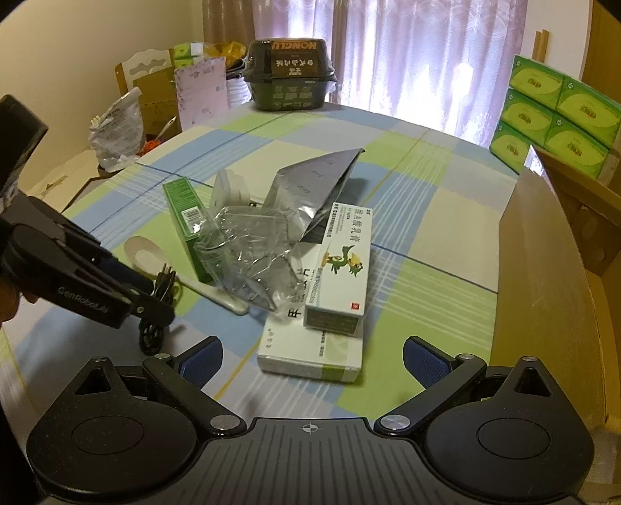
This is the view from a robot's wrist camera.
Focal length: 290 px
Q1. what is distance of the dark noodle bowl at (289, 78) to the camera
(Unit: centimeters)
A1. Somewhere near 52.7 centimetres.

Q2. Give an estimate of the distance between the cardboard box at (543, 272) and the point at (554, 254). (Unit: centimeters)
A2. The distance is about 1.7 centimetres.

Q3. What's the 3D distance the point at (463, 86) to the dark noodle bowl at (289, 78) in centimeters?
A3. About 105.8 centimetres, straight-line.

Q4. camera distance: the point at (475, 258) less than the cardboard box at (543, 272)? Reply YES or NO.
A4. NO

